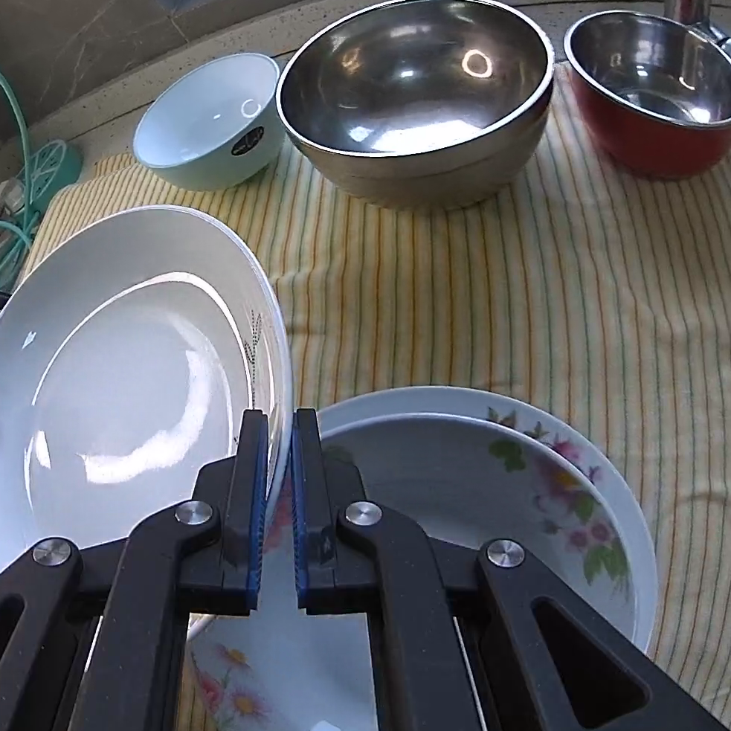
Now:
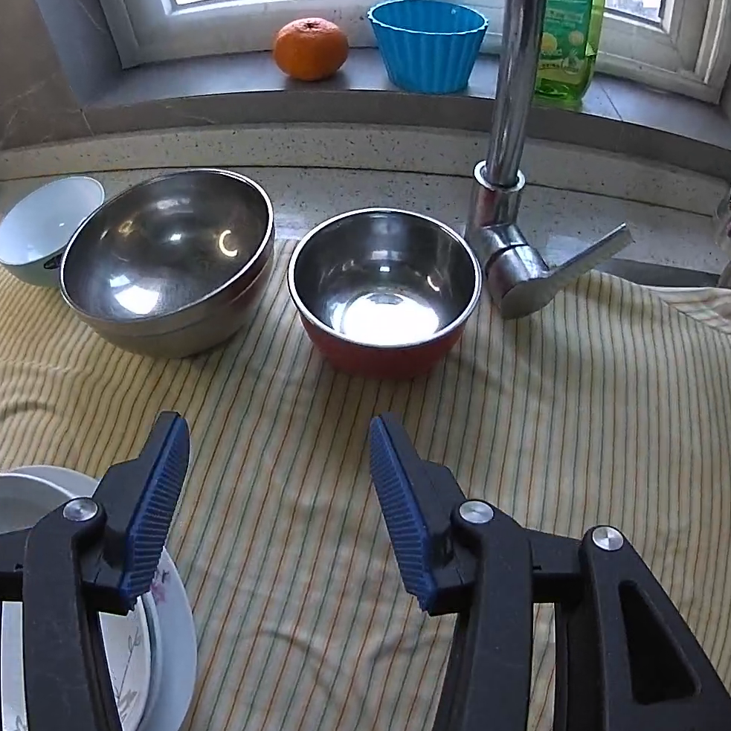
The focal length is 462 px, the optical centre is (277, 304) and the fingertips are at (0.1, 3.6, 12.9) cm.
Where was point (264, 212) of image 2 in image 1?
[512, 21]
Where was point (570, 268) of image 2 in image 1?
out of view
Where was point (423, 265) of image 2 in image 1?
[672, 65]
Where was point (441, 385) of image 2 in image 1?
[724, 179]
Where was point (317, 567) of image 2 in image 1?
[710, 401]
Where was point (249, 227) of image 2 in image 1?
[498, 40]
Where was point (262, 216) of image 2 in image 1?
[512, 26]
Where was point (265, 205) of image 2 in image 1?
[510, 14]
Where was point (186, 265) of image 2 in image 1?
[441, 95]
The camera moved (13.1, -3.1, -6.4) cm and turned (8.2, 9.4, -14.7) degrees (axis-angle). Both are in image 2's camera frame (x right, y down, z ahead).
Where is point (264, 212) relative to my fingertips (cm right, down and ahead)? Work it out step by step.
In image 1: (512, 21)
Lens distortion: too large to triangulate
Depth by eye: about 28.7 cm
Right of the camera = (x - centre x) * depth / focal length = (264 - 277) * 28.7 / 462 = -0.8 cm
Down from the camera = (y - centre y) * depth / focal length = (212 - 304) * 28.7 / 462 = -5.7 cm
Offset = (right, down, depth) - fingertips = (-0.8, -5.7, 28.7) - (0.1, 3.6, 12.9) = (-0.9, -9.3, 15.8) cm
Would closing now pinch that exact spot? no
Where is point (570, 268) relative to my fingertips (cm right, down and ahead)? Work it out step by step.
In image 1: out of view, so can't triangulate
Depth by eye: about 24.1 cm
Right of the camera: about 18.0 cm
Down from the camera: about -2.2 cm
Offset = (right, down, depth) - fingertips = (18.0, -2.2, 24.1) - (0.1, 3.6, 12.9) = (17.9, -5.8, 11.2) cm
Would closing now pinch that exact spot? no
